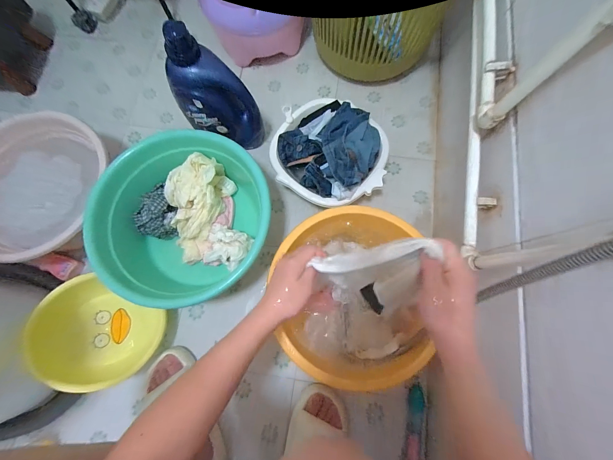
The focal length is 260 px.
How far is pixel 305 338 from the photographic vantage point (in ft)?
1.814

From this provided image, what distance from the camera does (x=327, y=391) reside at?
0.591 meters

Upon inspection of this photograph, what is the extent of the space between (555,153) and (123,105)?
1032 mm

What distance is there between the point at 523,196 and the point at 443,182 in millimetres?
252

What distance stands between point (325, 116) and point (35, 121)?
70.8 cm

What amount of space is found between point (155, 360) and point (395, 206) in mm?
692

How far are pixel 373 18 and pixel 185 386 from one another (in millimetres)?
985

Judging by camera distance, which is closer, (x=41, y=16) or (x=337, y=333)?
(x=337, y=333)

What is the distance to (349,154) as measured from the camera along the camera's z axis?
566mm

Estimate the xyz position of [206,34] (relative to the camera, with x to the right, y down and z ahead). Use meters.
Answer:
(-0.324, -0.635, 0.857)

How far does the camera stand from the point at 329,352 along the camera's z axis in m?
0.546

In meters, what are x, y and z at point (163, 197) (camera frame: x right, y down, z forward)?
(-0.342, -0.078, 0.633)

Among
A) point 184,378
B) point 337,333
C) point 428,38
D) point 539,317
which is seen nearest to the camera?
point 184,378

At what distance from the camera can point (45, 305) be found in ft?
1.691

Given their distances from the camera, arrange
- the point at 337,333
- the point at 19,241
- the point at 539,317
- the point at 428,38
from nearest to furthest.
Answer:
the point at 539,317 < the point at 337,333 < the point at 19,241 < the point at 428,38

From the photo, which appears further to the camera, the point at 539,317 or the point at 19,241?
the point at 19,241

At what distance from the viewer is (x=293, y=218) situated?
0.698 meters

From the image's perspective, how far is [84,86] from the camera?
808 mm

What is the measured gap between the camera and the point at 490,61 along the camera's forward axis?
1.514 feet

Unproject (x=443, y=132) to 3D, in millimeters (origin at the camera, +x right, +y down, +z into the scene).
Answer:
(370, -263, 712)

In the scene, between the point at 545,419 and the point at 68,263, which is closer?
the point at 545,419

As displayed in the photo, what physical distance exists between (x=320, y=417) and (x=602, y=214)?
57.3cm

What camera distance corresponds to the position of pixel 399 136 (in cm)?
76.6
